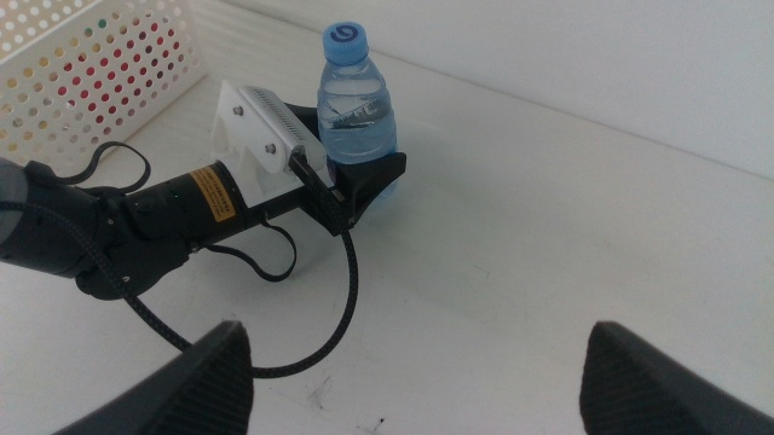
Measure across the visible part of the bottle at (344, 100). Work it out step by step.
Physical size ≈ 5.6 cm
Endpoints: (318, 106), (388, 91)
Size in the image = √((388 - 318)² + (106 - 91)²) = 72 px
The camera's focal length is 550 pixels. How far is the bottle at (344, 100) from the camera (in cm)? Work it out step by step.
Distance from the camera = focal length · physical size / size in the image = 550 · 5.6 / 72 = 42.8 cm
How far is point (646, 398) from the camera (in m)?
0.09
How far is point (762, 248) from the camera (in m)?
0.47
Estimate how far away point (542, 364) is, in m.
0.41
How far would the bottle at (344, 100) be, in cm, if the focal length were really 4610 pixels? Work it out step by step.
Distance from the camera = focal length · physical size / size in the image = 4610 · 5.6 / 72 = 358.6 cm
